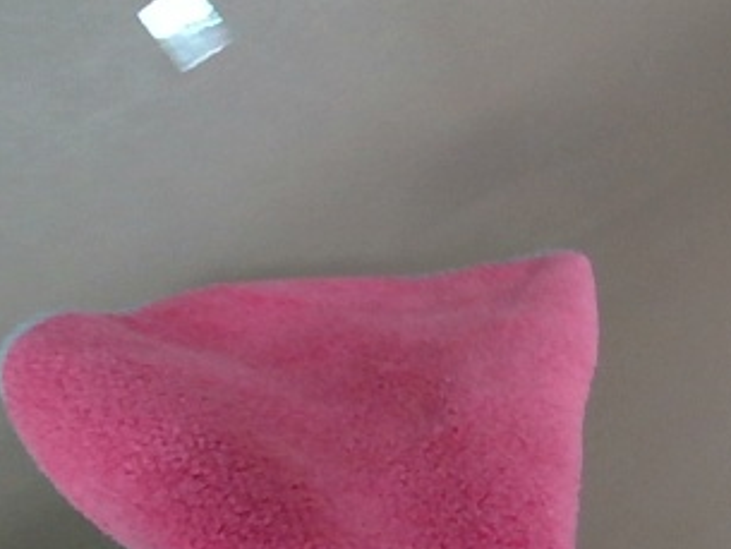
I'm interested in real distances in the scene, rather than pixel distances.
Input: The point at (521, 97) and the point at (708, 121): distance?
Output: 10.6 cm
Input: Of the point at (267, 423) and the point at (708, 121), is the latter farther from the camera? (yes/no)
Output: yes
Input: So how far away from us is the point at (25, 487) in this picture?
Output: 44.3 cm
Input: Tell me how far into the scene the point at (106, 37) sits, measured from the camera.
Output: 42.8 cm
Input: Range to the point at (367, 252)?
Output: 45.8 cm
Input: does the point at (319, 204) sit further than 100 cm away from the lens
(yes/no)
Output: no
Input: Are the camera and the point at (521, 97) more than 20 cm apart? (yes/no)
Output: yes
